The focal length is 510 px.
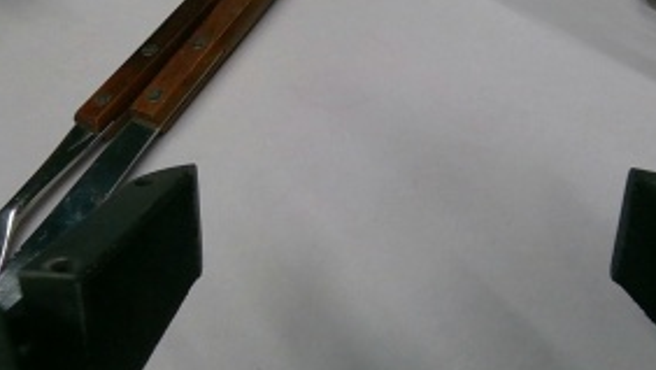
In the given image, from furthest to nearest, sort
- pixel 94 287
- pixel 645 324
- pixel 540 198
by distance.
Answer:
1. pixel 540 198
2. pixel 645 324
3. pixel 94 287

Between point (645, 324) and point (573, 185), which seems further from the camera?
point (573, 185)

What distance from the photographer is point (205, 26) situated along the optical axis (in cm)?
19.3

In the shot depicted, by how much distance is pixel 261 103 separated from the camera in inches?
7.07

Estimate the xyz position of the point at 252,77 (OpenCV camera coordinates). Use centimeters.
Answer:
(-2.8, -4.0, 18.8)

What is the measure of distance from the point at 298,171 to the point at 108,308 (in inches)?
3.86

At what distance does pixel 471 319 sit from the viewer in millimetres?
126

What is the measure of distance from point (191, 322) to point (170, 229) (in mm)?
65

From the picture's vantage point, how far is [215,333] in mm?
136

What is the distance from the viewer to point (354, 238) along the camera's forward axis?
0.472 feet

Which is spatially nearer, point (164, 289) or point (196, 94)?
point (164, 289)

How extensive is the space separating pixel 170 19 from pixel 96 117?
5.3 centimetres

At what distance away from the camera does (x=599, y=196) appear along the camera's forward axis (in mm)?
137

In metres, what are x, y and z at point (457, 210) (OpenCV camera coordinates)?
(0.037, 0.007, 0.143)

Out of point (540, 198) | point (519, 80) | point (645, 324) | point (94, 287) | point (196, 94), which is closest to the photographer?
point (94, 287)

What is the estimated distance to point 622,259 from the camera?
0.089m

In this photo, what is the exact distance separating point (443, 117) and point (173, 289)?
0.107m

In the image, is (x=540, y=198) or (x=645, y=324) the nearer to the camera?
(x=645, y=324)

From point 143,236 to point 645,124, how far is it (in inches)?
5.67

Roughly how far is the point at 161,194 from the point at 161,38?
13.2cm

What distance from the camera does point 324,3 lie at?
0.206 metres

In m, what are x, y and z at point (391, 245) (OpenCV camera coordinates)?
(0.018, 0.017, 0.141)

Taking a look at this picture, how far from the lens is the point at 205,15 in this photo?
0.200 meters
